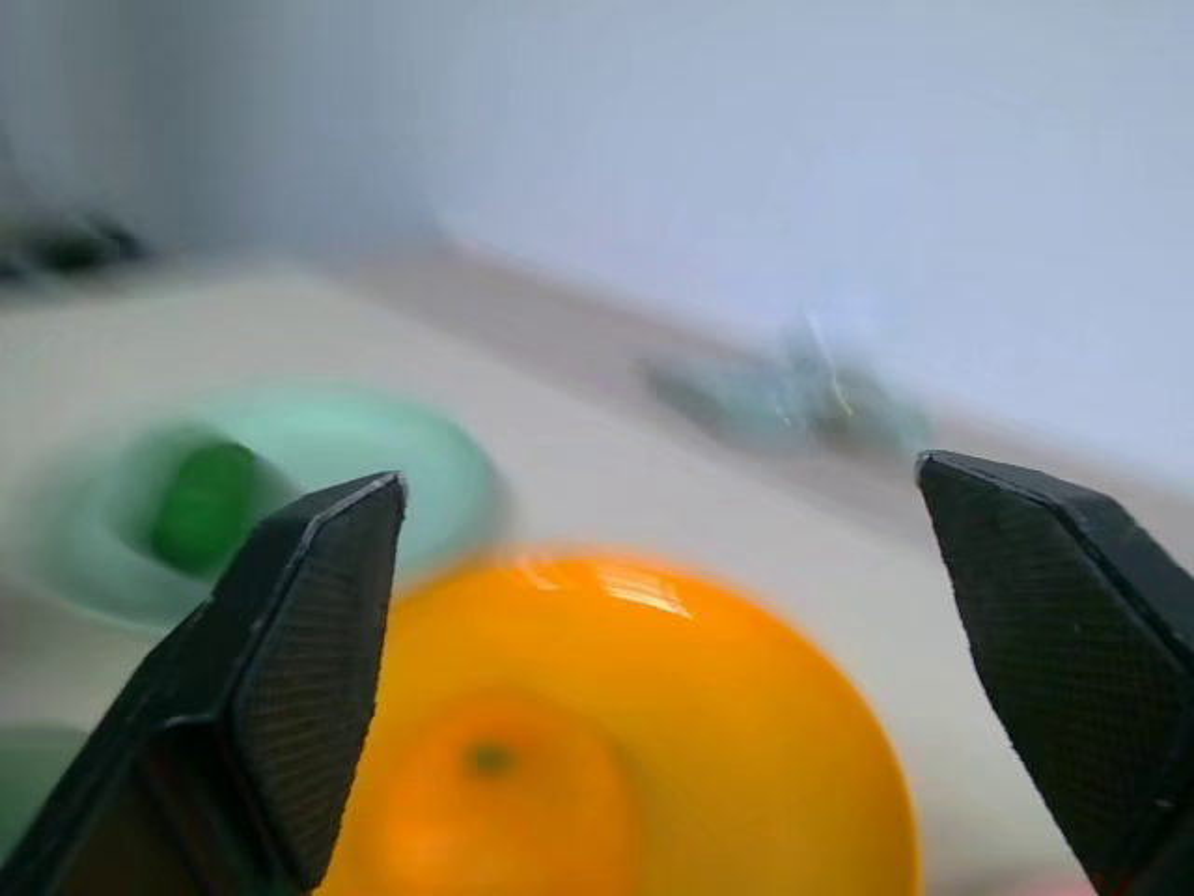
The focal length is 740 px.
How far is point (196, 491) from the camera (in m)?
0.32
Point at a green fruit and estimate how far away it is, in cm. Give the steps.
Pixel: (204, 501)
Edges: (170, 567), (245, 449)
Span in the image = sqrt((245 - 170)^2 + (567 - 449)^2) = 140 px
True span ≈ 5.9 cm
Distance = focal length * true span / span in the image = 740 * 5.9 / 140 = 31.2 cm
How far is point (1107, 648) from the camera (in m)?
0.07
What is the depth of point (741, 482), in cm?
44.6
